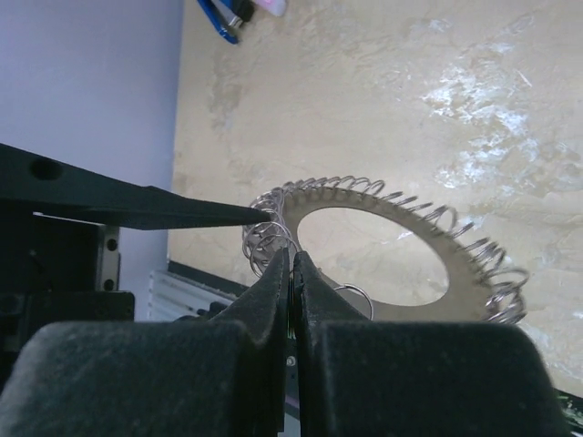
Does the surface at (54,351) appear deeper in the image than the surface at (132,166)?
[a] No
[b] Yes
[a]
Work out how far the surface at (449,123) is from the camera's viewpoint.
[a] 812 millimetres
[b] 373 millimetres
[b]
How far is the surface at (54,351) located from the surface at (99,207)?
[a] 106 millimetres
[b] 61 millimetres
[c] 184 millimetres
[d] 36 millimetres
[a]
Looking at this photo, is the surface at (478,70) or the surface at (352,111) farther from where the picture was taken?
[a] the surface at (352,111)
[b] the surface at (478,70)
[a]
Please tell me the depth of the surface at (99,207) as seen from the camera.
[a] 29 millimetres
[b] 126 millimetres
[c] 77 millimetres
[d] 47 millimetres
[b]
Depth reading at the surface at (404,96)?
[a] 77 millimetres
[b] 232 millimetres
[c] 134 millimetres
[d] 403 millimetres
[d]
